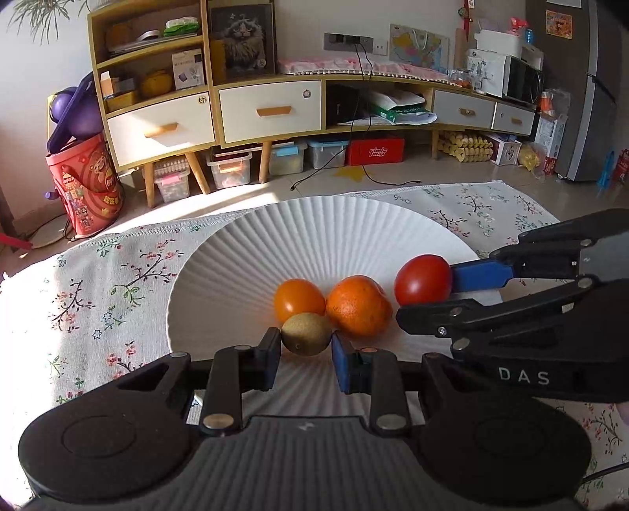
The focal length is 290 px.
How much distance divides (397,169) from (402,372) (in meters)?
1.248

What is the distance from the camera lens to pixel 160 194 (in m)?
0.997

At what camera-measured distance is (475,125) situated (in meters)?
1.176

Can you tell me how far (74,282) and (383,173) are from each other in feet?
3.780

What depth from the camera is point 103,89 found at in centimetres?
62.4

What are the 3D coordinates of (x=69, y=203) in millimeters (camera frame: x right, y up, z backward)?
(-858, 240, -783)

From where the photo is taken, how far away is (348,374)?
0.101 metres

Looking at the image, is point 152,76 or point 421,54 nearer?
point 152,76

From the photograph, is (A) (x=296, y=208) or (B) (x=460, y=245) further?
(A) (x=296, y=208)

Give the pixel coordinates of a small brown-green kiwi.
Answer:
[306, 334]

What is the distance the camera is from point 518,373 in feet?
0.234

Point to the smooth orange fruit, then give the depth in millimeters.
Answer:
(299,300), 173 millimeters

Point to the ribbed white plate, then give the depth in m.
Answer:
(315,236), 0.233 m

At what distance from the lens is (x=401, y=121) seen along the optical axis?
104.5 cm

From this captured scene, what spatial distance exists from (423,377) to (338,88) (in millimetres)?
1121

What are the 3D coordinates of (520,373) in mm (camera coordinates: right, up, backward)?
(68, -33, -70)

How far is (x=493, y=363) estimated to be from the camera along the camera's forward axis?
8.0 centimetres

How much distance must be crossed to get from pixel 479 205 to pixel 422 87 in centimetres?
104.4

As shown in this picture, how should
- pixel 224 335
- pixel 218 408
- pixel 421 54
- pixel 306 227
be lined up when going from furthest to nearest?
pixel 421 54
pixel 306 227
pixel 224 335
pixel 218 408

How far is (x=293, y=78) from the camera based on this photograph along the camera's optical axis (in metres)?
0.838
